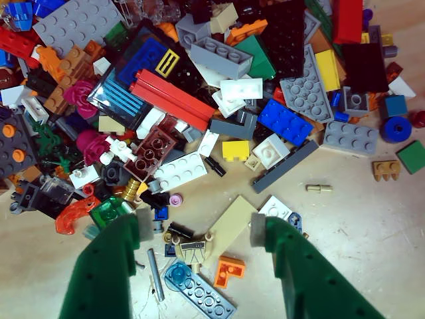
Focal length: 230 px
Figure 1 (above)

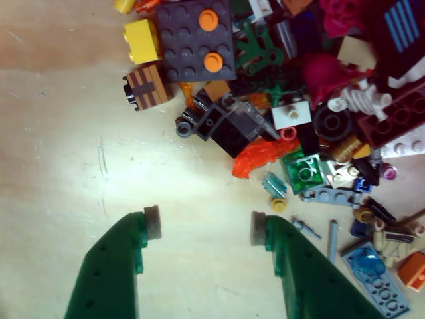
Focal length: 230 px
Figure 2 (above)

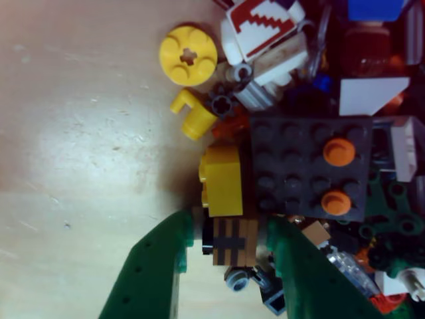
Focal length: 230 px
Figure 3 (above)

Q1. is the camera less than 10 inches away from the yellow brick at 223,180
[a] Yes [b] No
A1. a

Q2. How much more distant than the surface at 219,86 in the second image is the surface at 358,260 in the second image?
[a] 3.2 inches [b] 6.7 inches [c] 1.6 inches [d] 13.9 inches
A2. c

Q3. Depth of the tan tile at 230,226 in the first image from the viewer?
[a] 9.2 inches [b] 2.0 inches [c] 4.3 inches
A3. a

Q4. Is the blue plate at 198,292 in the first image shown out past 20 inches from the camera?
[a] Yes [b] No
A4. b

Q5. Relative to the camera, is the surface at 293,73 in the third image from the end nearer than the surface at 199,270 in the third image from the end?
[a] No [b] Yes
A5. b

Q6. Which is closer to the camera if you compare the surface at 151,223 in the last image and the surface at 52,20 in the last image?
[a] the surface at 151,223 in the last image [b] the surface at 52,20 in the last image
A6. b

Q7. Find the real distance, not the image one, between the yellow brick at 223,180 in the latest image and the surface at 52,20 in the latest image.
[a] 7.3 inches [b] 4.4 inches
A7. b

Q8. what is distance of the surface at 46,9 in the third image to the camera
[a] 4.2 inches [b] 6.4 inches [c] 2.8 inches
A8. a

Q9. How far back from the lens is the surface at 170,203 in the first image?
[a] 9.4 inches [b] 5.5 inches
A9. a

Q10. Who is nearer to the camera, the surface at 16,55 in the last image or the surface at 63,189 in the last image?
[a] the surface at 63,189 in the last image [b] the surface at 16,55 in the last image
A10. b

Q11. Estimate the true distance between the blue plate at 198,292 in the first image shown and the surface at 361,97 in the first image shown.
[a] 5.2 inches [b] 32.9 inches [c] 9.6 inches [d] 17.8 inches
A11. c

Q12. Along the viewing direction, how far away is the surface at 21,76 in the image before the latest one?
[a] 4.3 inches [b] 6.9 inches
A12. b

